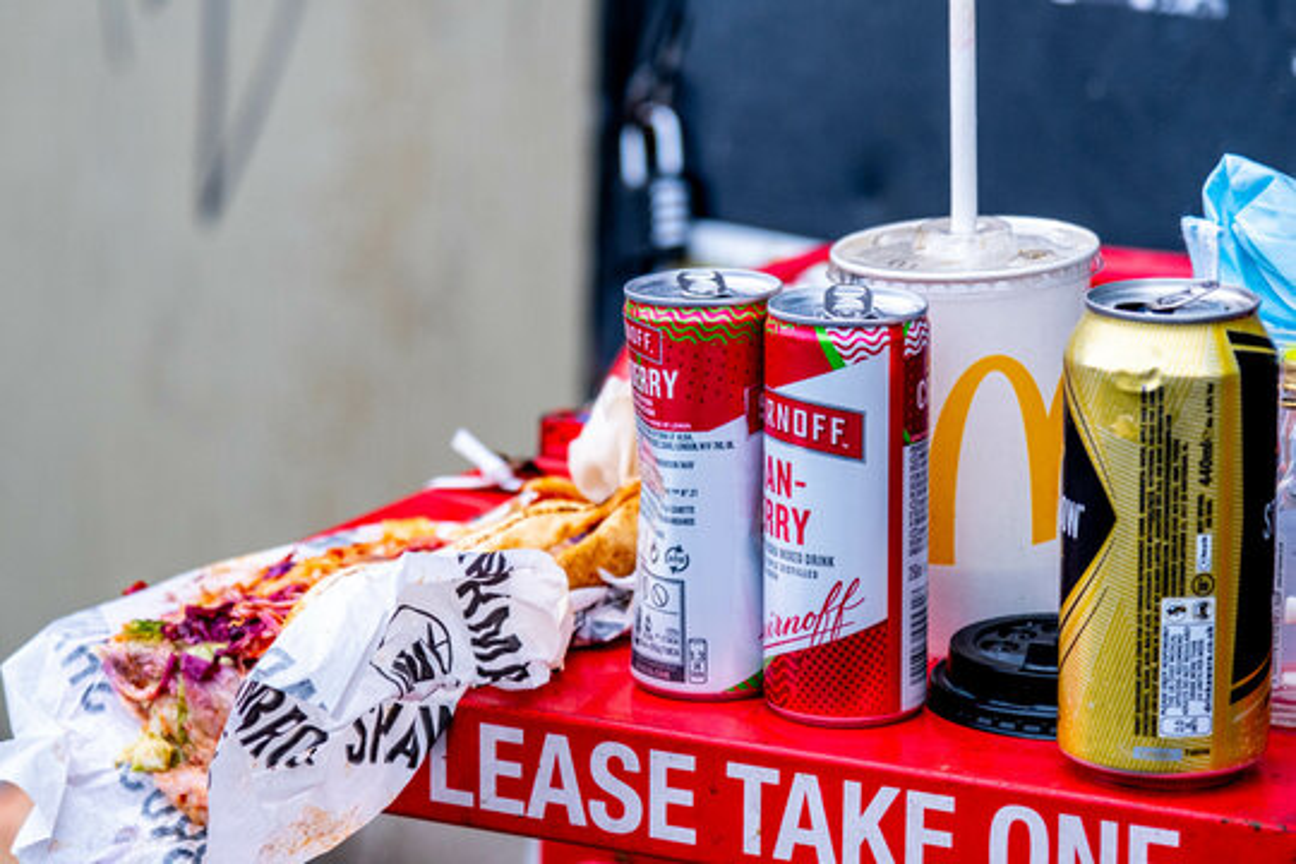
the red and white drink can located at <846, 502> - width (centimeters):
5
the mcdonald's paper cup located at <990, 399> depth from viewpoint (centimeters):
90
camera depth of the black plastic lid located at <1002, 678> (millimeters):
872
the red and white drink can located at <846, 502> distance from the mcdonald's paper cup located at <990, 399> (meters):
0.08
